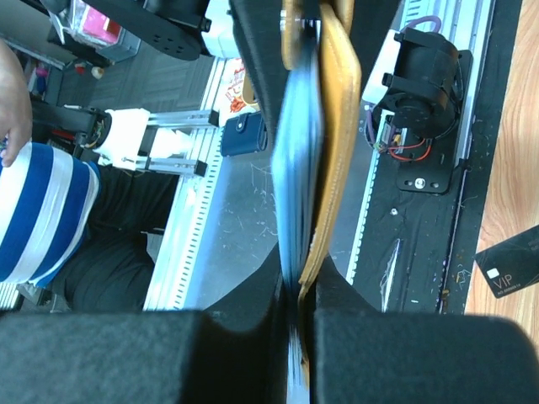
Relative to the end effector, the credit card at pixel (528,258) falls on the right.
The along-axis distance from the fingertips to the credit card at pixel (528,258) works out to 4.8 in.
